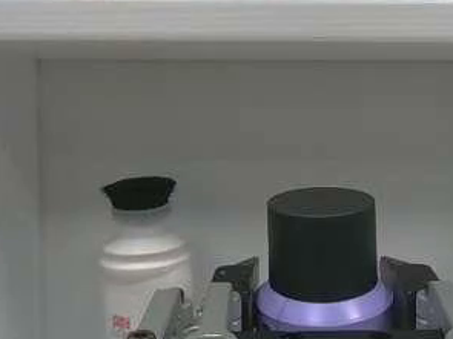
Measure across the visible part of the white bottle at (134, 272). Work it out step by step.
True size ≈ 3.7 cm
Opposite edges: (102, 275), (190, 268)
Apparent size = √((190 − 102)² + (275 − 268)²) = 88 px
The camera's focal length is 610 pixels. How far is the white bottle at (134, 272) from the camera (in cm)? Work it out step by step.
Depth = focal length × true size ÷ apparent size = 610 × 3.7 ÷ 88 = 25.6 cm
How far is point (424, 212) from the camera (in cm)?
33.3
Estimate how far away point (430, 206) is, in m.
0.33
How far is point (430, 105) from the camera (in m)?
0.33
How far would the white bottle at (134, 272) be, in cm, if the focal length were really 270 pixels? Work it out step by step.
Depth = focal length × true size ÷ apparent size = 270 × 3.7 ÷ 88 = 11.4 cm
